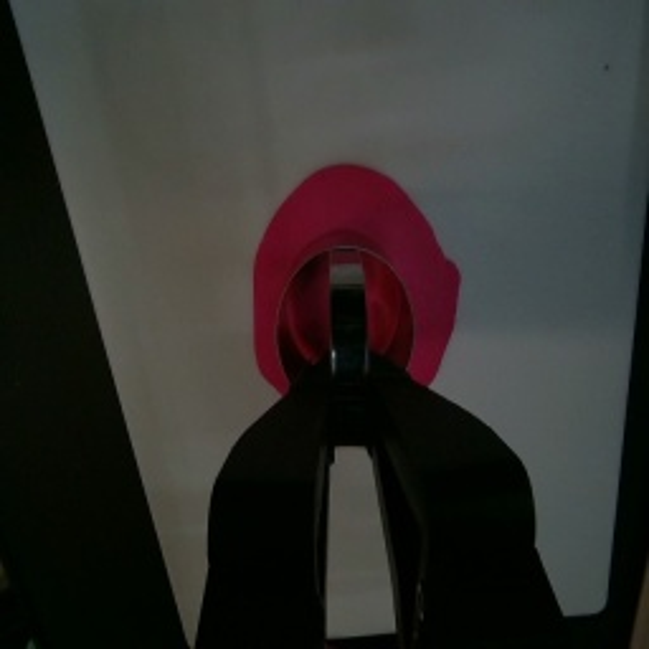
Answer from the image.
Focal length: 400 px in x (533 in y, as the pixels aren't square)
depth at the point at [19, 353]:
22.7 cm.
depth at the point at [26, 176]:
20.3 cm.
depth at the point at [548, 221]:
20.1 cm.
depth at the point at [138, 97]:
19.2 cm.
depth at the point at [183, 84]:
19.0 cm.
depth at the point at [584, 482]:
23.9 cm.
